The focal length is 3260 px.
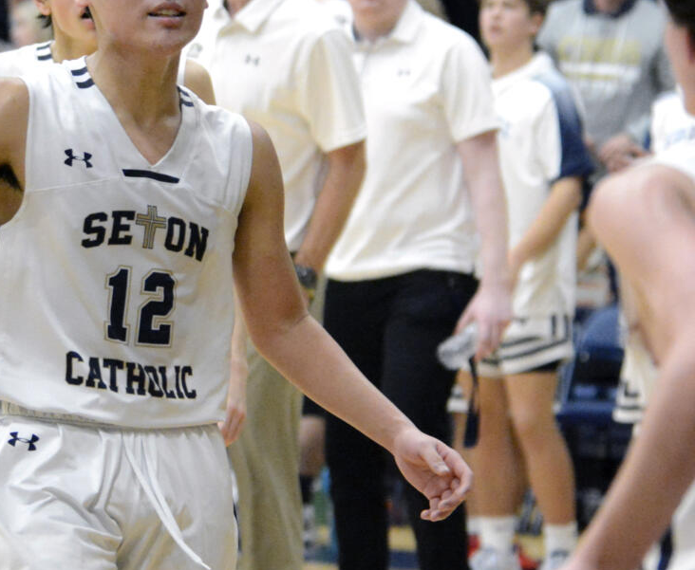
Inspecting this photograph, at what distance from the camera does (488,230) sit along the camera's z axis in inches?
408

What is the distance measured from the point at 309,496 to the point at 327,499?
42 centimetres

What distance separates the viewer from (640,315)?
3.92 m

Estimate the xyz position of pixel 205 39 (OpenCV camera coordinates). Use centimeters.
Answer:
(-44, -76, 1003)

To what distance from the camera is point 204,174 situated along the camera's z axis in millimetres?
5963

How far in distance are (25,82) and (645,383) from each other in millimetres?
3438

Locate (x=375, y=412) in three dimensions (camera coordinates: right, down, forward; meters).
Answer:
(0.05, 0.23, 5.91)

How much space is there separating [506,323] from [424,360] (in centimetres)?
28

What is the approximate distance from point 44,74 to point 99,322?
52 centimetres

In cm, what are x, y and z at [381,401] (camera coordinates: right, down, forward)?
(6, 21, 593)

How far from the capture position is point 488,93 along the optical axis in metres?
10.7

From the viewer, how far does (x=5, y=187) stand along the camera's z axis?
5.81 meters

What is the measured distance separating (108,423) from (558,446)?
292 inches

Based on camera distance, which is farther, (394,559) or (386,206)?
(394,559)

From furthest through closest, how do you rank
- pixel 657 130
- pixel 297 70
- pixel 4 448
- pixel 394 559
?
pixel 394 559 → pixel 657 130 → pixel 297 70 → pixel 4 448

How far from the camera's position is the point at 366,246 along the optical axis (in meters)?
10.7

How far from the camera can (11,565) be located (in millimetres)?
5426

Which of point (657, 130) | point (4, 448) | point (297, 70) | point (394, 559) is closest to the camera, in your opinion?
point (4, 448)

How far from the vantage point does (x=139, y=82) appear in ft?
19.6

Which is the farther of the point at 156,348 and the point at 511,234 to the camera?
the point at 511,234

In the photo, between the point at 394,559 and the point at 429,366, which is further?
the point at 394,559

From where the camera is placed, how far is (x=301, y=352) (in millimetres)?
6126

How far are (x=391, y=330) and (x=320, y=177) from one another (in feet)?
2.31
